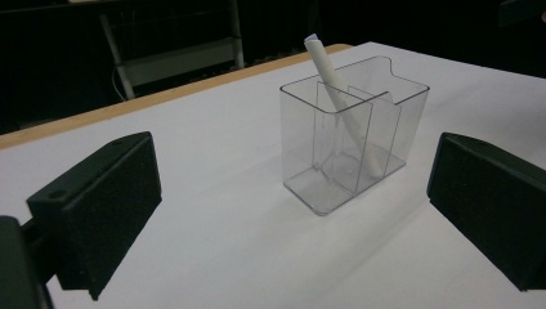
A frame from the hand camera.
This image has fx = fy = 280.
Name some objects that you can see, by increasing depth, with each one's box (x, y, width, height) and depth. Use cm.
1. clear plastic organizer: [281, 57, 148, 158]; 20.5 cm
2. white marker: [304, 33, 80, 145]; 22.9 cm

